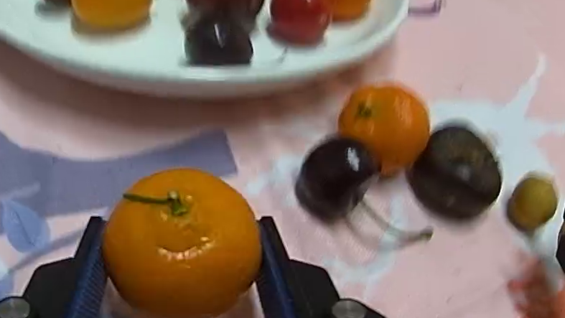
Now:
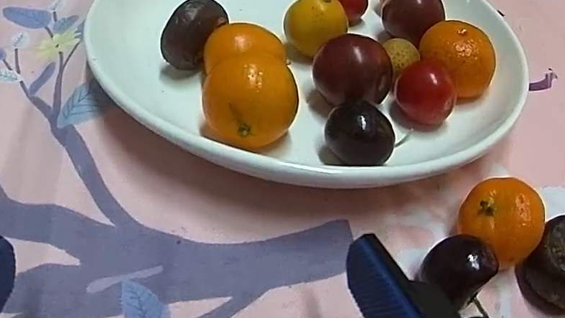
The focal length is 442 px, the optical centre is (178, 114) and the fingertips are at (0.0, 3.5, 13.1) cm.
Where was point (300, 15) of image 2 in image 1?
out of view
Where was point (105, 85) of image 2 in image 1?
out of view
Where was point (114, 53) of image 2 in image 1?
out of view
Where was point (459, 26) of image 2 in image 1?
out of view
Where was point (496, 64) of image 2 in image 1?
out of view
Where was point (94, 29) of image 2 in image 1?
out of view
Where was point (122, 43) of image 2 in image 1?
out of view
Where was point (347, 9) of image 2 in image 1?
out of view
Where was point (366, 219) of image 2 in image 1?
[242, 128]
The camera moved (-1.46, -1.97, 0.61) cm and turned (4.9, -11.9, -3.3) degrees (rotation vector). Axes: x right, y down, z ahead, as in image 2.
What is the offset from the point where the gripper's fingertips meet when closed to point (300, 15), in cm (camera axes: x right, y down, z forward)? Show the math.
In image 1: out of view, so can't triangulate
Depth: about 22.7 cm
Right of the camera: about 6.6 cm
Down from the camera: about -5.3 cm
From the fingertips = (right, down, depth) - fingertips = (6.6, -5.3, 22.7) - (0.0, 3.5, 13.1) = (6.6, -8.8, 9.6) cm
Is that point where the fingertips would close? no
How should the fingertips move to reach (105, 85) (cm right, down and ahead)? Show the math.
In image 1: out of view, so can't triangulate
Depth: about 19.1 cm
Right of the camera = (x - centre x) * depth / focal length = (105 - 178) * 19.1 / 442 = -3.2 cm
Down from the camera = (y - centre y) * depth / focal length = (85 - 114) * 19.1 / 442 = -1.3 cm
From the fingertips = (right, down, depth) - fingertips = (-3.2, -1.3, 19.1) - (0.0, 3.5, 13.1) = (-3.2, -4.8, 6.0) cm
Is that point where the fingertips would close? no
